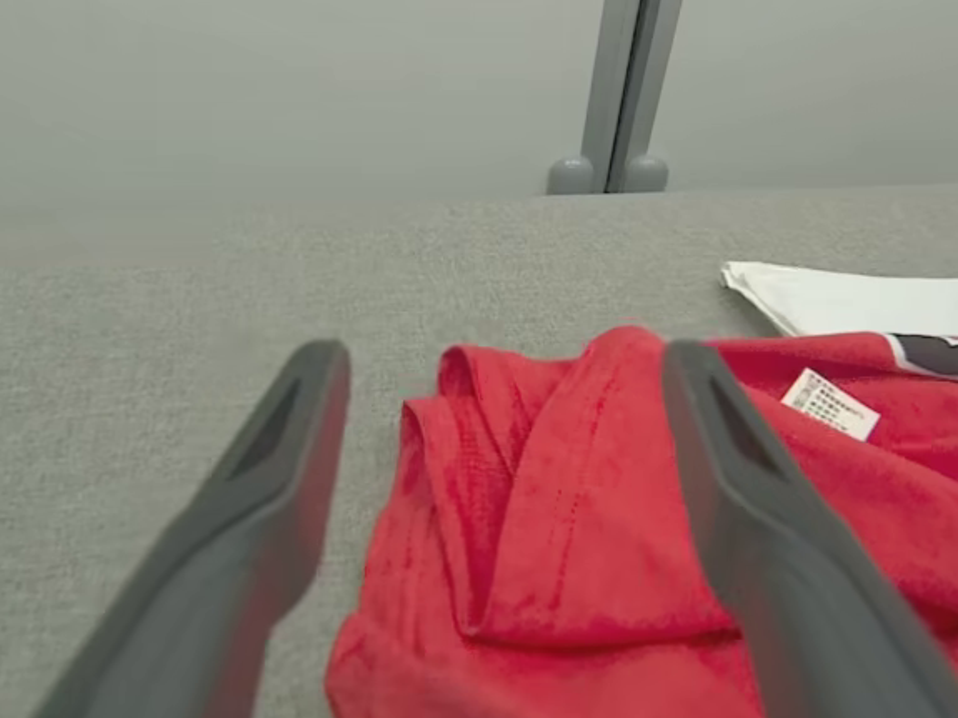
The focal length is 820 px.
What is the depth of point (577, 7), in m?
0.620
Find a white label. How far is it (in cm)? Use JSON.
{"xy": [817, 397], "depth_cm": 24.6}
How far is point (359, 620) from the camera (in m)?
0.178
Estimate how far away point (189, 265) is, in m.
0.335
